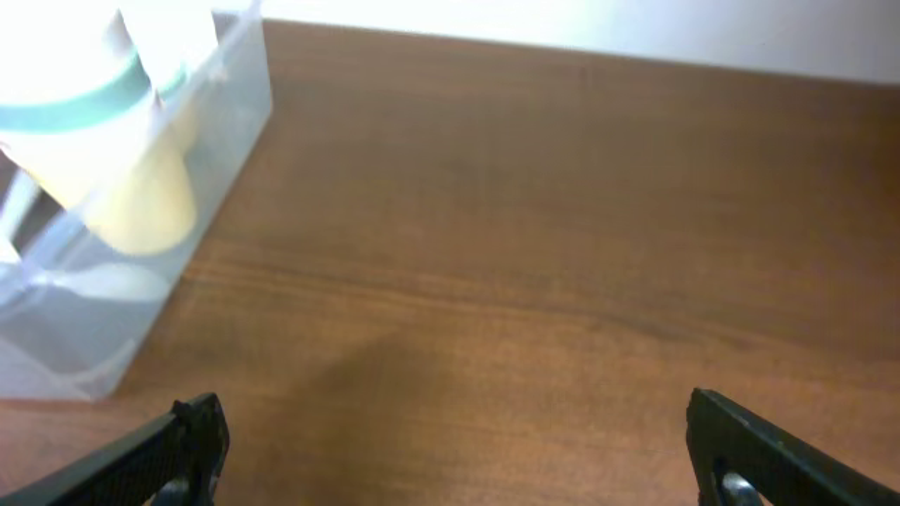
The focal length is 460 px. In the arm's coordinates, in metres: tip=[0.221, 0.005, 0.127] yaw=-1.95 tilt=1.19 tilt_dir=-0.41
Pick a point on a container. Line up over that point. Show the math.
Container: at (127, 205)
Spot straight below the gripper: below the picture
Error right in the picture: about -0.157 m
Error up in the picture: about 0.132 m
Picture right, in the arm's axes = (cos(yaw), sin(yaw)) = (cos(-1.95), sin(-1.95)) = (-0.370, -0.929)
Picture up, in the arm's axes = (-sin(yaw), cos(yaw)) = (0.929, -0.370)
Move = error right * picture right + error up * picture up = -0.157 * (-0.370, -0.929) + 0.132 * (0.929, -0.370) = (0.181, 0.097) m
Goal = tip + move = (0.221, 0.005) + (0.181, 0.097) = (0.402, 0.102) m
Distance to move = sqrt(0.181^2 + 0.097^2) = 0.205 m
Lined up before the move (within 0.02 m)? 0.205 >= 0.02, so no
